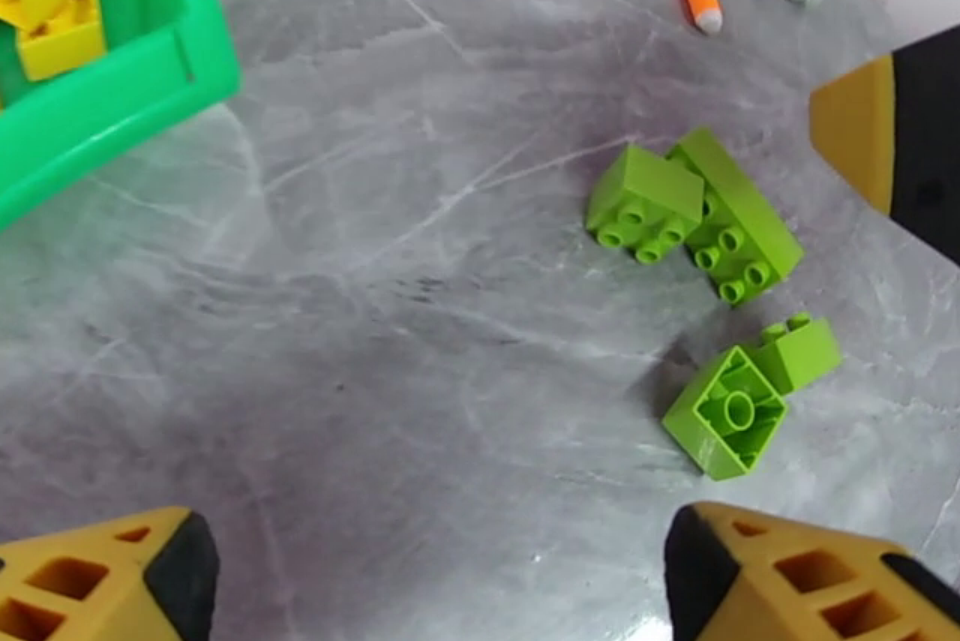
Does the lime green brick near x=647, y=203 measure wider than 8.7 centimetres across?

no

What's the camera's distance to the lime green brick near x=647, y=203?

The camera is 199 millimetres from the lime green brick near x=647, y=203.

